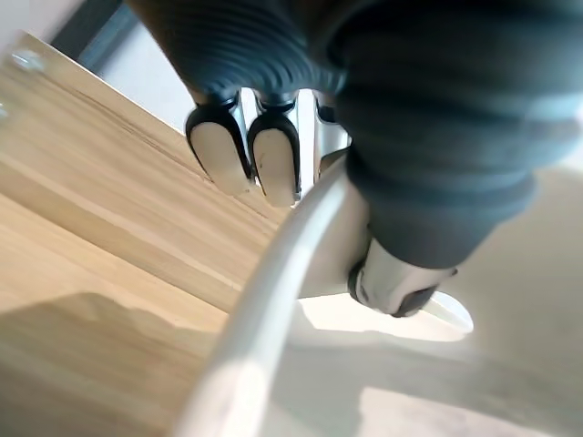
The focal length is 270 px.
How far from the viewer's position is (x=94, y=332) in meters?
0.090

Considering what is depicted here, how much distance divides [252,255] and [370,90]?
93mm

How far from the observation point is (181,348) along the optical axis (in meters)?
0.102

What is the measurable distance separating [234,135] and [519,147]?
7.1 centimetres

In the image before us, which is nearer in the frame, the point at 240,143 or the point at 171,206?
the point at 240,143

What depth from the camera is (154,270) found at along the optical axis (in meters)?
0.116

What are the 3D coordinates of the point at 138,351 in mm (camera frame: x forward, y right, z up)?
(93, -55, -42)

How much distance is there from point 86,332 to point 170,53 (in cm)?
8.7

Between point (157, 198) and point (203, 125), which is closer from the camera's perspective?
point (203, 125)

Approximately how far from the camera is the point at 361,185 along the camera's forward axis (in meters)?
0.062

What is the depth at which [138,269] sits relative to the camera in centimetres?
11.4

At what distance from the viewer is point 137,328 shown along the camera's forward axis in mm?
98

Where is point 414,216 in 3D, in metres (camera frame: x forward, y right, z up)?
(0.061, 0.025, 0.002)

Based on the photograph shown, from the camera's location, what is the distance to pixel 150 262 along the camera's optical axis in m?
0.116

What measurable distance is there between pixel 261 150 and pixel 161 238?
6.2 centimetres

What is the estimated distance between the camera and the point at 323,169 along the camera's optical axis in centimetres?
10.5

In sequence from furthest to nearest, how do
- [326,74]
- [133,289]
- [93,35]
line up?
[93,35] > [133,289] > [326,74]

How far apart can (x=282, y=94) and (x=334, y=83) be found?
0.66 inches

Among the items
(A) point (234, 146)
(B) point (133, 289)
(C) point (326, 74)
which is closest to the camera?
(C) point (326, 74)

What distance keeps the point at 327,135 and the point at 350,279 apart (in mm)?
49

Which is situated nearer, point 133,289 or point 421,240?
point 421,240

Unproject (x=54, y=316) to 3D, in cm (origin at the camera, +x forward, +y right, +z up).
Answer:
(8.5, -7.6, -2.8)

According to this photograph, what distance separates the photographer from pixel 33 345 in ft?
0.257
